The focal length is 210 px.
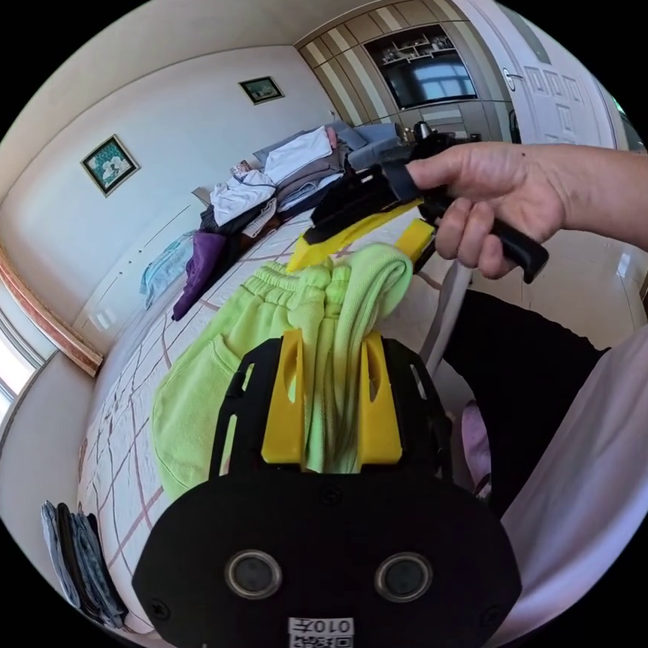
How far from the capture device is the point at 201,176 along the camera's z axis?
73.25 inches

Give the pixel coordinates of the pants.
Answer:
(207,386)

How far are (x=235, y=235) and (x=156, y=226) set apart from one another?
1.914m

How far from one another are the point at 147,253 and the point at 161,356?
1.992 meters

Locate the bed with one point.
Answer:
(121, 447)

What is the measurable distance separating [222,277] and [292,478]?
766mm

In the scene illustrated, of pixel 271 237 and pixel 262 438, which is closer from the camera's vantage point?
pixel 262 438

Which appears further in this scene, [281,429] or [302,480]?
[281,429]

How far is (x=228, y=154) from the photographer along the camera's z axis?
1.951 metres

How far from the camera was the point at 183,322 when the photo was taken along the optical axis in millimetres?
608

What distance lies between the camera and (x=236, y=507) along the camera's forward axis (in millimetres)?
40

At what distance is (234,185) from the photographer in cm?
73.5

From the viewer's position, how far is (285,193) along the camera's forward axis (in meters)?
0.688

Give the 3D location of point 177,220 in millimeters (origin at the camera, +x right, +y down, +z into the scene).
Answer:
(-1604, -1154, 1829)

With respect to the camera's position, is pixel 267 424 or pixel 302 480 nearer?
pixel 302 480

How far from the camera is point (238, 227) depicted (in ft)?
2.303

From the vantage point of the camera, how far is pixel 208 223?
708 mm

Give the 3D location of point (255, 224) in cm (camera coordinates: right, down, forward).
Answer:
(-25.9, -37.9, 72.8)

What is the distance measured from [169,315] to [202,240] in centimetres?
37.5
